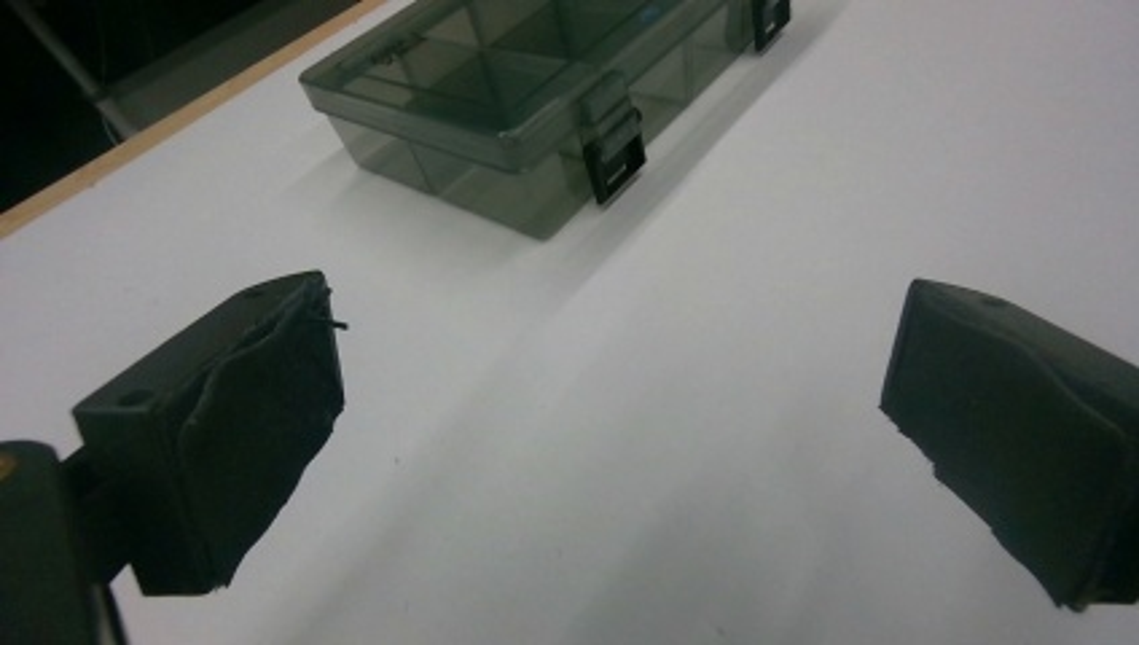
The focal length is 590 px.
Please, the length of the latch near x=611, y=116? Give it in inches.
1.5 in.

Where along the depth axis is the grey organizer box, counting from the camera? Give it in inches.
7.3 in.

